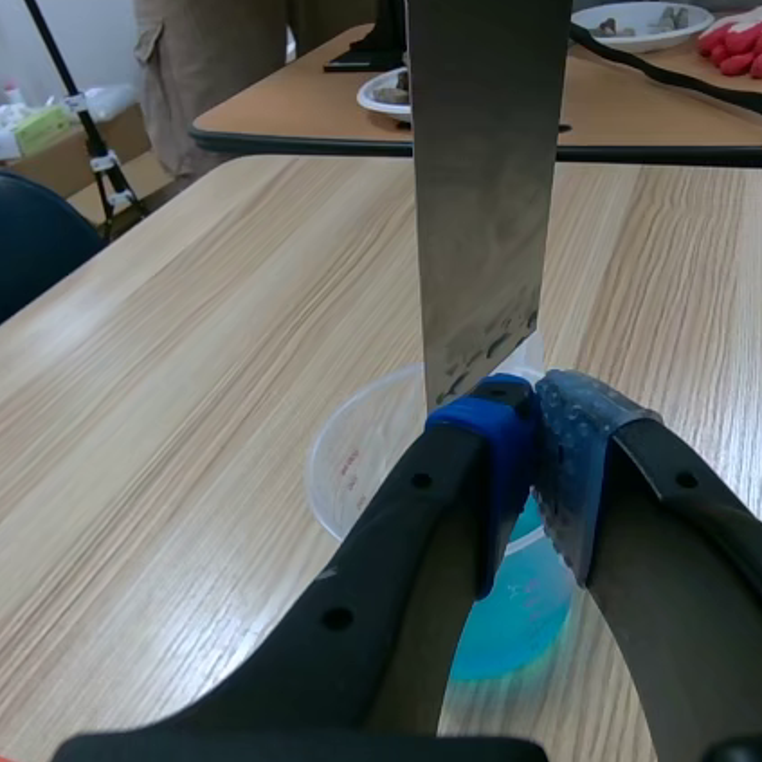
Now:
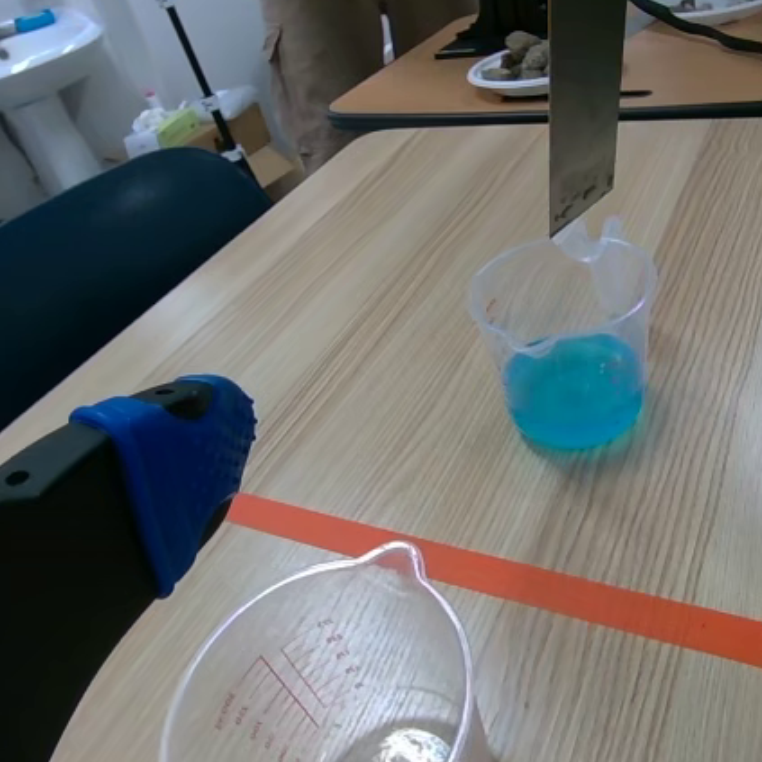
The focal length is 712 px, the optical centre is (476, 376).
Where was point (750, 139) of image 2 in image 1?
[687, 193]
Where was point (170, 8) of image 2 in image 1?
out of view
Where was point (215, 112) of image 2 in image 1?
[82, 113]
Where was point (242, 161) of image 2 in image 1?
[114, 169]
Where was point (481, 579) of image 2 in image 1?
out of view
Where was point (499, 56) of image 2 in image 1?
[396, 74]
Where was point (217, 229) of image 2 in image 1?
[24, 279]
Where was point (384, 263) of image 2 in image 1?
[233, 342]
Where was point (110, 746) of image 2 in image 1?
out of view
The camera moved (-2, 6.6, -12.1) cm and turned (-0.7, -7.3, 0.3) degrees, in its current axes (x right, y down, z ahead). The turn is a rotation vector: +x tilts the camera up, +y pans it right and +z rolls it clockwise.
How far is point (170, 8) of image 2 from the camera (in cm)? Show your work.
In image 1: out of view, so can't triangulate
Depth ≈ 163.5 cm
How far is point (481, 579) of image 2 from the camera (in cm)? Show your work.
In image 1: out of view, so can't triangulate
Depth ≈ 32.9 cm
